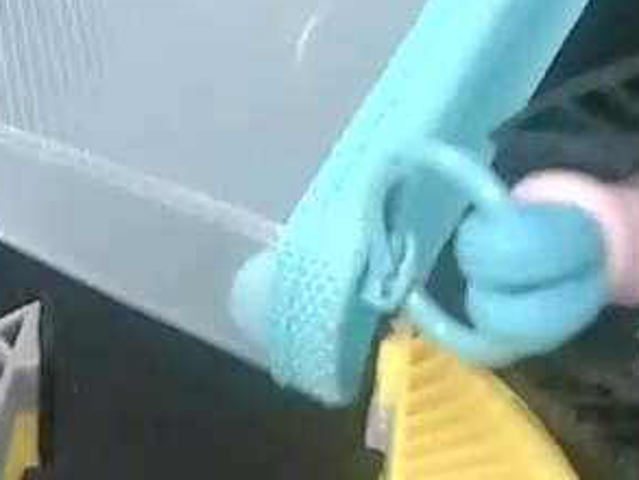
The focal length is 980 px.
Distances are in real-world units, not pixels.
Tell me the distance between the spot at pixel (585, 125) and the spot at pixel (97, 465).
roughly 6.8 in
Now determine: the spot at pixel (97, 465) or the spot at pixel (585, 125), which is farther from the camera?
the spot at pixel (97, 465)
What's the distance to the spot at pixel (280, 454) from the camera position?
roughly 10.4 in
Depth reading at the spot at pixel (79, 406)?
roughly 10.4 in
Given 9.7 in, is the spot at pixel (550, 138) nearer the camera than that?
yes
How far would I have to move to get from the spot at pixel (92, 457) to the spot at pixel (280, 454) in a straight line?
roughly 2.0 in
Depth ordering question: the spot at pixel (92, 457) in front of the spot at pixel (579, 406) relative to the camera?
no
